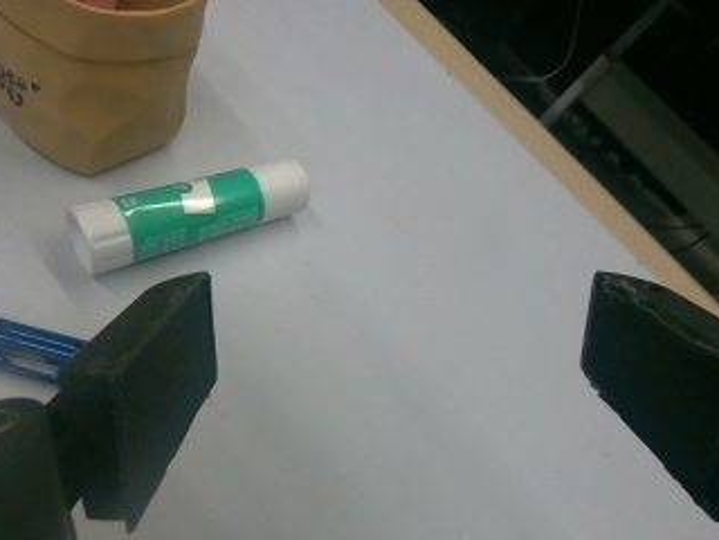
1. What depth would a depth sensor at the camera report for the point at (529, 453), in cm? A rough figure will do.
23
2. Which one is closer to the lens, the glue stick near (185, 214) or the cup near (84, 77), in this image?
cup
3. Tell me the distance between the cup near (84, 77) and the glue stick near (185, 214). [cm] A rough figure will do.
6
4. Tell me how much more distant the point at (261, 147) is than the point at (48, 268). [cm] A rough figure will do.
8
